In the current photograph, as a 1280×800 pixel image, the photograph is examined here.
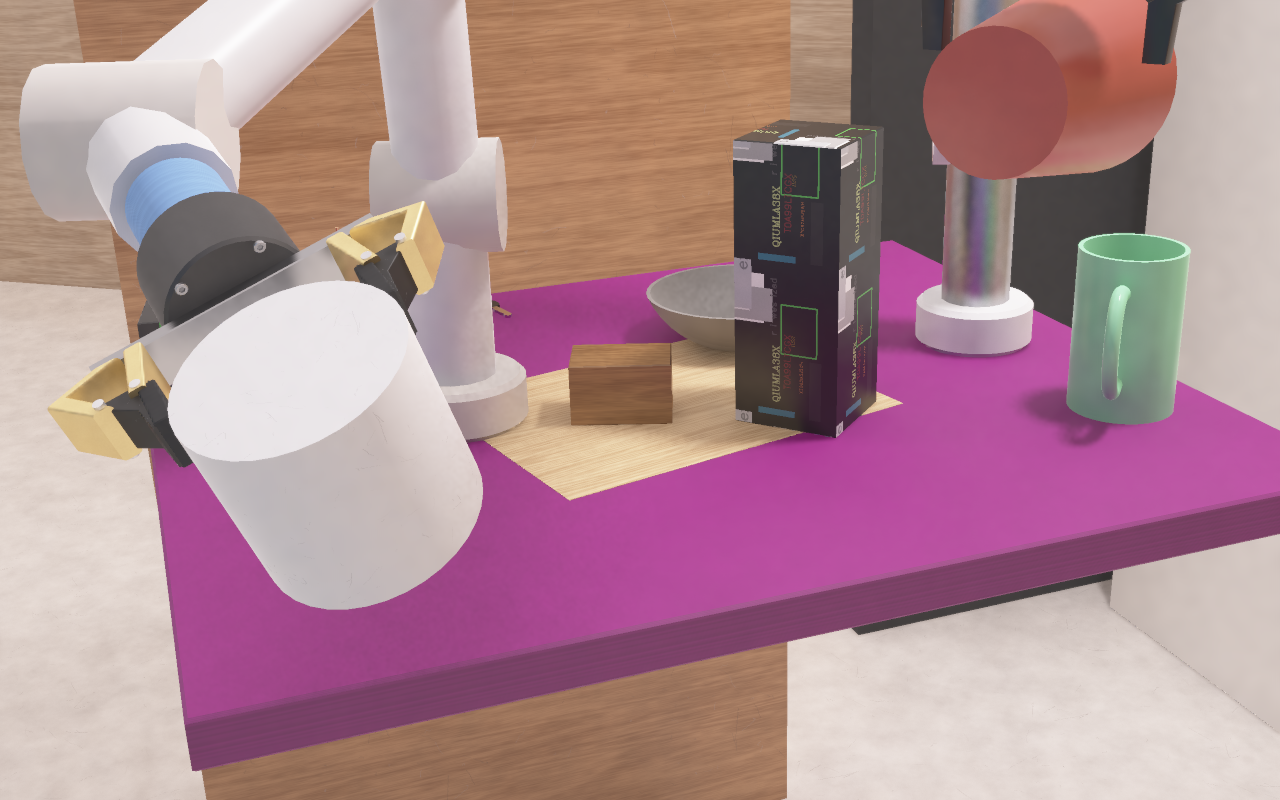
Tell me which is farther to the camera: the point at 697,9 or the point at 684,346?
the point at 697,9

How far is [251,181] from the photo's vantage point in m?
1.464

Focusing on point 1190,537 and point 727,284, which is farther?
point 727,284

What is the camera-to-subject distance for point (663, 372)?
39.38 inches

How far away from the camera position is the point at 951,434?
982mm

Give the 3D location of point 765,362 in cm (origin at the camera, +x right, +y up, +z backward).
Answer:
(8.4, 2.5, -98.8)

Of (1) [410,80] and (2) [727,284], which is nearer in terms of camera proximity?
(1) [410,80]

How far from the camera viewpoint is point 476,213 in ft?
3.098

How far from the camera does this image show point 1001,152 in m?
0.611

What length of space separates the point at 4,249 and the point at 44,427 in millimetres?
1298

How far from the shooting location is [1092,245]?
100.6 cm

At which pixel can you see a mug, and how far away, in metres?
(1127, 327), 0.965 metres

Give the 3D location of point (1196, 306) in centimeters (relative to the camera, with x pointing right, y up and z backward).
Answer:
(78.5, 13.2, -209.0)

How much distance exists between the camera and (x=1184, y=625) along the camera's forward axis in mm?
2224

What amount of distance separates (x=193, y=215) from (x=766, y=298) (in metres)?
0.461

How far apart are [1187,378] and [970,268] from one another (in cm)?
115.8

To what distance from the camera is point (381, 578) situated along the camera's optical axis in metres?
0.511

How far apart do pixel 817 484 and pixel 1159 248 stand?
30.0 cm
